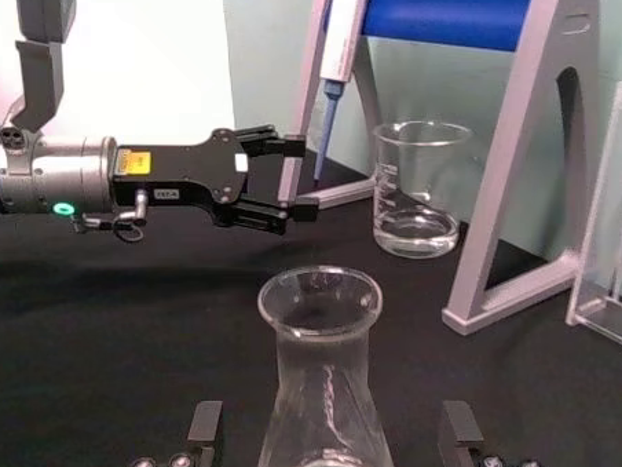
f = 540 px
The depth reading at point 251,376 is 377 millimeters.
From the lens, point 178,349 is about 409 millimeters away.
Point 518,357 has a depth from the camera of 391 millimeters.
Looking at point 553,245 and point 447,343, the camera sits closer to point 447,343.
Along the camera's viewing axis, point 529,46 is 363 millimeters out.
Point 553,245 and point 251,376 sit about 324 millimeters from each other.
